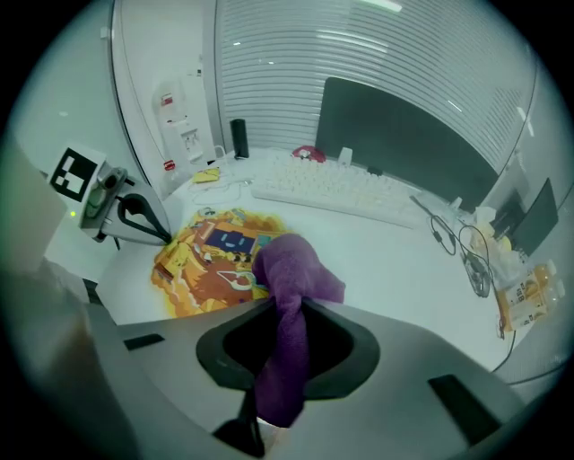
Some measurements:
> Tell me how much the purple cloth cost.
The photo can't show what the purple cloth cost, so I can't tell.
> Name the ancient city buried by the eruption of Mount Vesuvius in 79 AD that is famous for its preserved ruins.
Pompeii
> Along the viewing direction, how far away is the spot at pixel 317,228, in centimetres? Number only.
22.2
> I'm trying to figure out if the cloth near 292,269 or the spot at pixel 404,197 is closer to the camera. Which?
cloth near 292,269
> What's the z-distance of the spot at pixel 386,277 from the camera, in centimetres? Number only.
17.0
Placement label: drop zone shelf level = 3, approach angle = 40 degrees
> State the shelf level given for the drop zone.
Level 3
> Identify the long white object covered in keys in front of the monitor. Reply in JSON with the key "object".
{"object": "keyboard"}
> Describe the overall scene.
A wide-angle view looks over a white desk with a keyboard, a dark monitor, some cables and bottles near the right side. A gripper at the bottom holds a purple cloth, next to a colorful orange and yellow patterned item lying on the desk. Closed window blinds are behind the desk.
